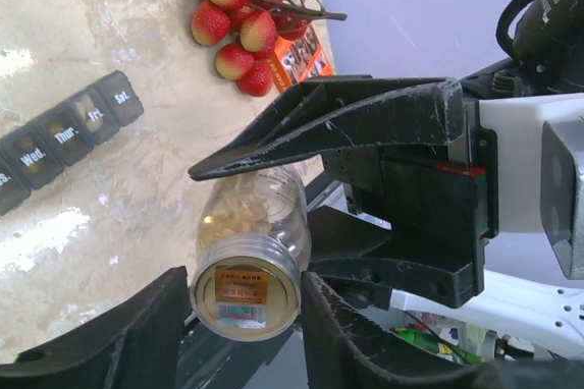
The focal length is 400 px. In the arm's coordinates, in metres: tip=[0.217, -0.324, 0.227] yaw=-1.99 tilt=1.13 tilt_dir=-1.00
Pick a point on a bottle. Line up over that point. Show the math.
Bottle: at (254, 246)
Going straight down, the gripper lands at: (22, 245)
Gap right in the image ~ -0.003 m
Gap up in the image ~ 0.011 m
Image right, in the arm's axes = (cos(yaw), sin(yaw)) = (cos(-1.99), sin(-1.99)) = (-0.407, -0.913)
Image up, in the arm's axes = (-sin(yaw), cos(yaw)) = (0.913, -0.407)
Move = gap right * image right + gap up * image up = -0.003 * (-0.407, -0.913) + 0.011 * (0.913, -0.407) = (0.011, -0.002) m
Goal = tip + move = (0.217, -0.324) + (0.011, -0.002) = (0.228, -0.326) m
Distance to move = sqrt(0.011**2 + (-0.002)**2) = 0.011 m
Lined up before the move (within 0.02 m)? 0.011 < 0.02, so yes
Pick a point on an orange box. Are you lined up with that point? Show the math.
Orange box: at (300, 59)
Going straight down, the gripper lands at: (22, 245)
Gap right in the image ~ 0.309 m
Gap up in the image ~ 0.224 m
Image right, in the arm's axes = (cos(yaw), sin(yaw)) = (cos(-1.99), sin(-1.99)) = (-0.407, -0.913)
Image up, in the arm's axes = (-sin(yaw), cos(yaw)) = (0.913, -0.407)
Move = gap right * image right + gap up * image up = 0.309 * (-0.407, -0.913) + 0.224 * (0.913, -0.407) = (0.079, -0.373) m
Goal = tip + move = (0.217, -0.324) + (0.079, -0.373) = (0.296, -0.697) m
Distance to move = sqrt(0.079**2 + (-0.373)**2) = 0.381 m
Lined up (within 0.02 m)? 0.381 >= 0.02, so no
